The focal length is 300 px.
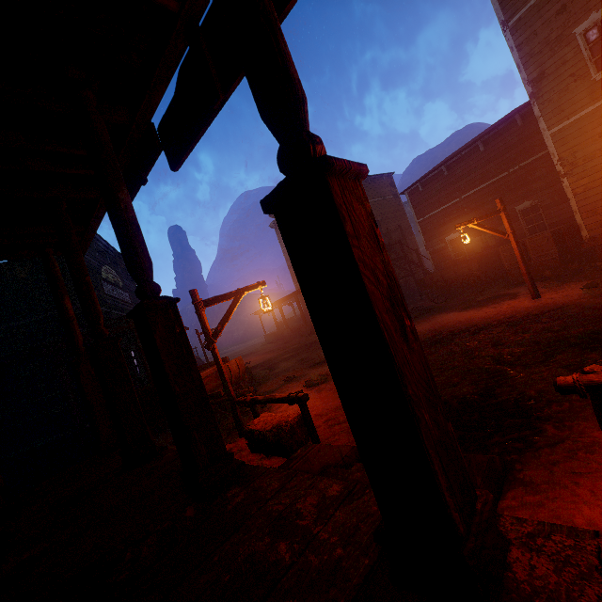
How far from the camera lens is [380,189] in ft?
86.8

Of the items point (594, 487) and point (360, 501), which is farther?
point (594, 487)

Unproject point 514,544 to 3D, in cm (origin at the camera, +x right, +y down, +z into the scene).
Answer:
(85, 97, 120)

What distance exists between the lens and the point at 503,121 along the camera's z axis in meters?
13.6

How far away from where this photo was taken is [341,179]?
1156mm

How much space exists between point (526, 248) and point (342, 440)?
42.5 feet

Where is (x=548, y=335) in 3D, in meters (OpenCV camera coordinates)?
(5.00, 0.69, 6.07)

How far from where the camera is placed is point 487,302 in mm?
11781

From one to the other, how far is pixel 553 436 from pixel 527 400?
3.10ft

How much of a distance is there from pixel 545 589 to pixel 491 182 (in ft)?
58.3

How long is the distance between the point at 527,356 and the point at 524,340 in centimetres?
98

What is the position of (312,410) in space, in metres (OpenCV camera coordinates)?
(0.26, 2.40, 6.61)

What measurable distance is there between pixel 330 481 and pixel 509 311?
369 inches

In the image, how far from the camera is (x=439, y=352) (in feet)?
24.9

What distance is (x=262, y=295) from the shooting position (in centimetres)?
674

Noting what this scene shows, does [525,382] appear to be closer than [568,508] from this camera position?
No

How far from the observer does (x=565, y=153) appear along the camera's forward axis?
10125 millimetres

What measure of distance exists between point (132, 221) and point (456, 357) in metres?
6.72

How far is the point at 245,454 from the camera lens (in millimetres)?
5531

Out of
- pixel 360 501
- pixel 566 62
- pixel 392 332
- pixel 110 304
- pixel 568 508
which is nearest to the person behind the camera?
pixel 392 332

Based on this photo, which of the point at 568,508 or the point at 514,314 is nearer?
the point at 568,508

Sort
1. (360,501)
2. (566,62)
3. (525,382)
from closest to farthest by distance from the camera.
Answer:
(360,501) < (525,382) < (566,62)

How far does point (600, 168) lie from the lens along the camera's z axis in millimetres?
9516
